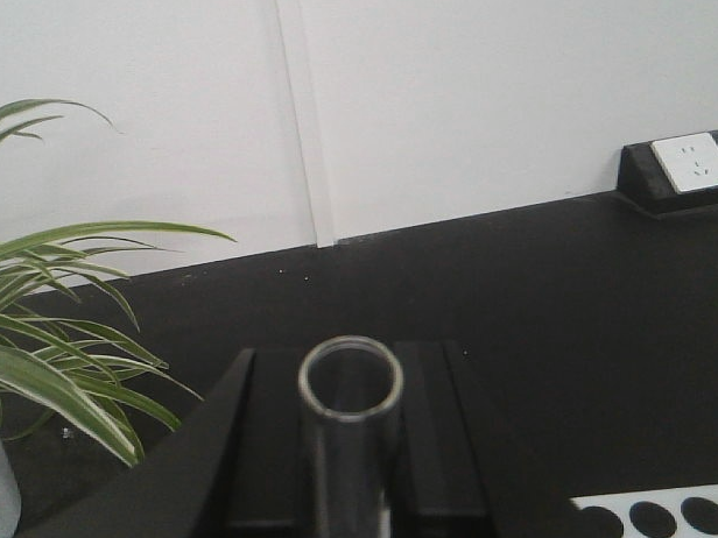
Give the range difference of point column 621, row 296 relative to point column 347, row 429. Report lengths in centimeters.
Close to 56.3 cm.

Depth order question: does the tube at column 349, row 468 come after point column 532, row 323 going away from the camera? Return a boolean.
false

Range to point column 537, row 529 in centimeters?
6.9 cm from the camera.

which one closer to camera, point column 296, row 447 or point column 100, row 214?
That would be point column 296, row 447.

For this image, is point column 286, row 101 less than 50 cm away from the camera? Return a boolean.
false

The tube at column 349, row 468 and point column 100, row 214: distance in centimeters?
Just about 74.8 cm.

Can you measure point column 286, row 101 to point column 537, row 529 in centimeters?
Around 69.3 cm, point to point.

